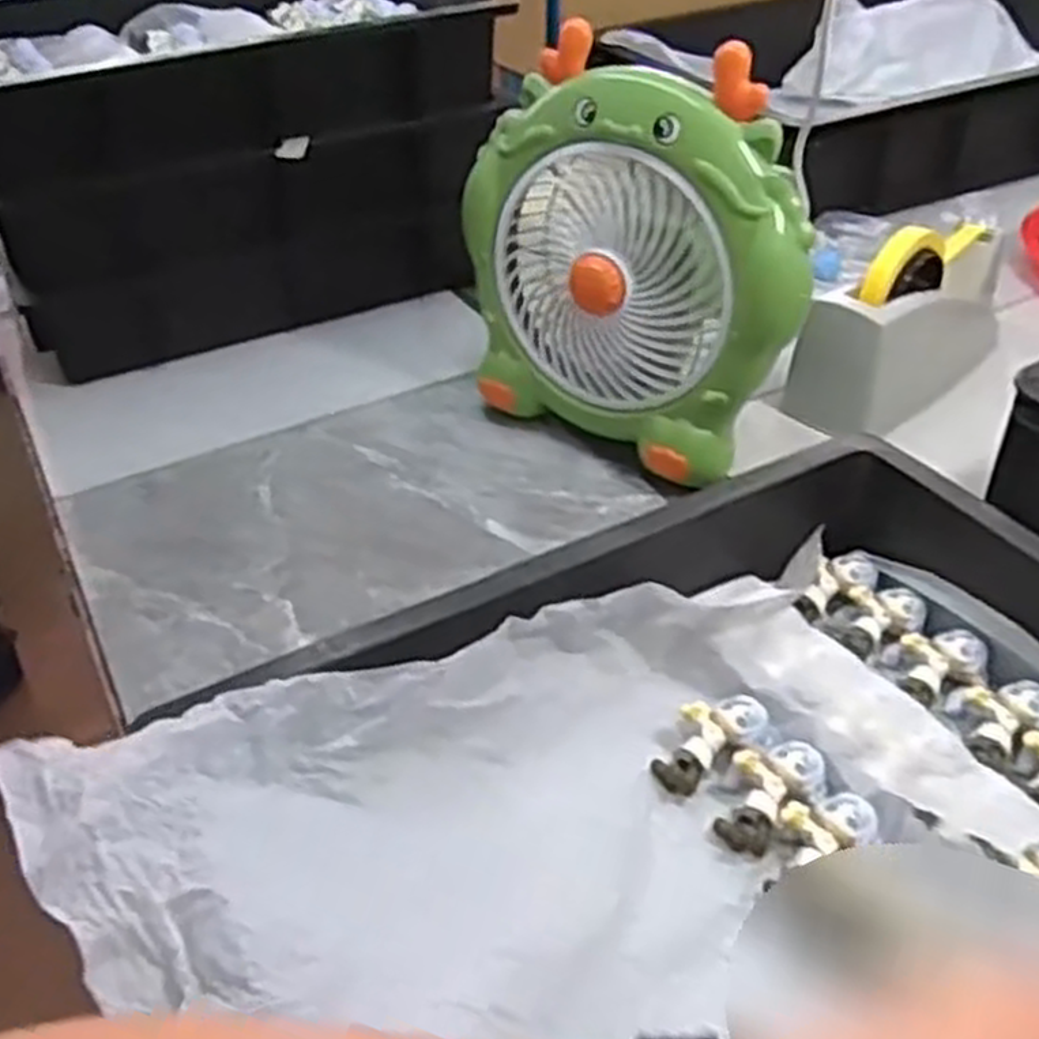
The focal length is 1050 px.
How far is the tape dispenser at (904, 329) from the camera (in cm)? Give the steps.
Endpoints: (785, 414), (1000, 233)
True size ≈ 22.0 cm
Size in the image = sqrt((1000 - 785)^2 + (414 - 233)^2) = 281 px
Depth = focal length * true size / size in the image = 1050 * 22.0 / 281 = 82.2 cm
